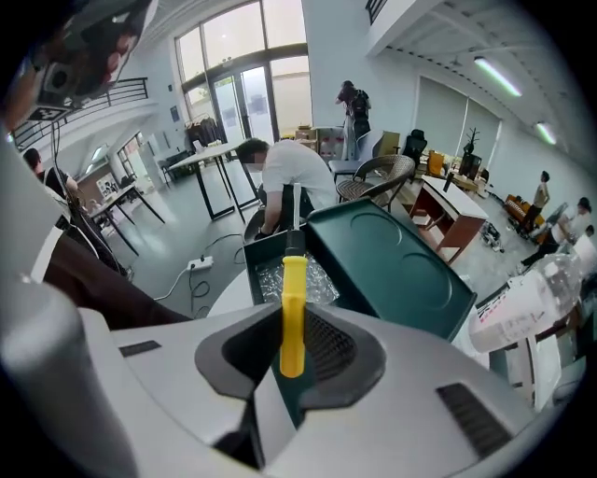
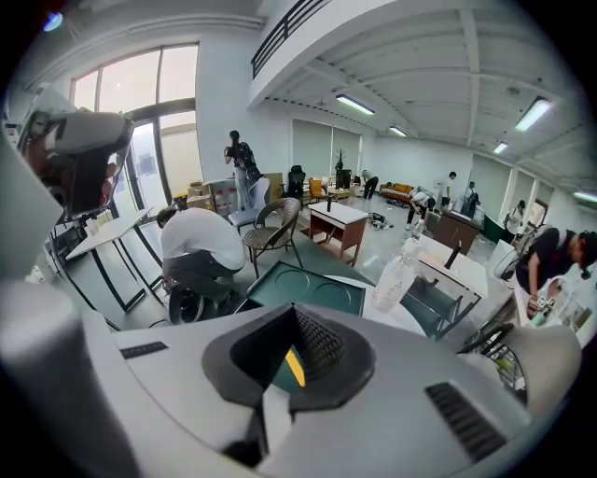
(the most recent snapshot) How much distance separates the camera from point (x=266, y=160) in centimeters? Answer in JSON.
{"estimate_cm": 359.5}

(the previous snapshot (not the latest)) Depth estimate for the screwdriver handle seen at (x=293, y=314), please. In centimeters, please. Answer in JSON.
{"estimate_cm": 9.2}

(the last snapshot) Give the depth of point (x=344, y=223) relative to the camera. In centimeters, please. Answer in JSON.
{"estimate_cm": 136.9}

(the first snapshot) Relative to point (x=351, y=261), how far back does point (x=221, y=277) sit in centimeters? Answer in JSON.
{"estimate_cm": 88.5}

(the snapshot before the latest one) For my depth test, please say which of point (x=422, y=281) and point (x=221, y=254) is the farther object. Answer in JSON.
{"estimate": "point (x=221, y=254)"}

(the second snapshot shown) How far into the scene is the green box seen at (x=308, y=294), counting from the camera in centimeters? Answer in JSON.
{"estimate_cm": 31.1}

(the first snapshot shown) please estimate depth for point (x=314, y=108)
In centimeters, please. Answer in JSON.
{"estimate_cm": 259.9}

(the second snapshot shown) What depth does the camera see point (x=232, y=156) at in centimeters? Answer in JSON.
{"estimate_cm": 222.2}

